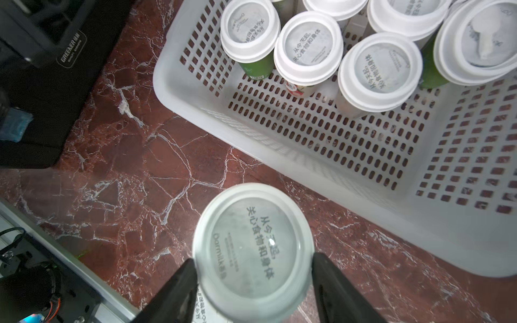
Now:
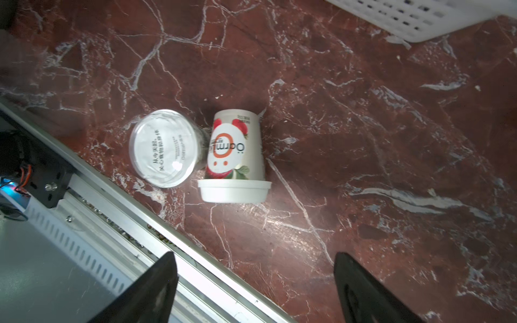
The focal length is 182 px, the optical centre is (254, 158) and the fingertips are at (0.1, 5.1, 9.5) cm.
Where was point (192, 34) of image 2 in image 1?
[216, 180]
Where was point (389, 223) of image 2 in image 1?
out of view
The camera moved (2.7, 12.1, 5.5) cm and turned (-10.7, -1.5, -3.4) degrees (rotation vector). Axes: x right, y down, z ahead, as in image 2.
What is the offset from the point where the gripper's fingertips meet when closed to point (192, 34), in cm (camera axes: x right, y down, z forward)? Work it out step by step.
Same point in image 1: (216, 180)
Lens distortion: small, but non-square pixels can throw off triangulation
Depth ≈ 22.8 cm
Right of the camera ≈ -7.7 cm
Down from the camera ≈ -14.6 cm
Offset = (right, down, depth) − fingertips = (-7.7, -14.6, 22.8) − (0.1, 5.1, 9.5) = (-7.8, -19.7, 13.3) cm
Would the fingertips close on that exact spot? no
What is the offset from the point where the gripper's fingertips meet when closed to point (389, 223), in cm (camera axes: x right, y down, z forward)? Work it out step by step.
Same point in image 1: out of view, so can't triangulate
Depth ≈ 19.3 cm
Right of the camera ≈ 14.4 cm
Down from the camera ≈ 6.4 cm
Offset = (right, down, depth) − fingertips = (14.4, 6.4, 19.3) − (0.1, 5.1, 9.5) = (14.3, 1.3, 9.8) cm
Would the fingertips close on that exact spot? no
